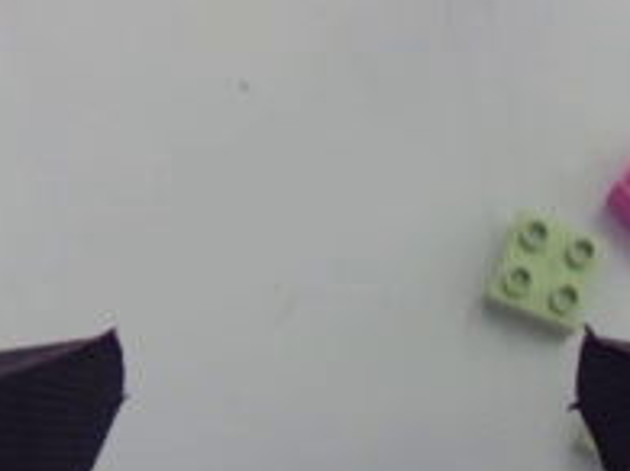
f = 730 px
(1) Between pixel (560, 246) and the lime four-stud brick seen at (547, 269), how far is it? (in cm)
Solution: 0.9 centimetres.
(2) How far from the camera would you say pixel (334, 446) is?
(a) 23.6 centimetres (b) 7.1 centimetres (c) 12.9 centimetres (d) 3.9 centimetres
Solution: (a) 23.6 centimetres
(3) How far away does pixel (560, 246) sit from the point where this was shot?
(a) 43.3 centimetres (b) 22.5 centimetres
Solution: (b) 22.5 centimetres
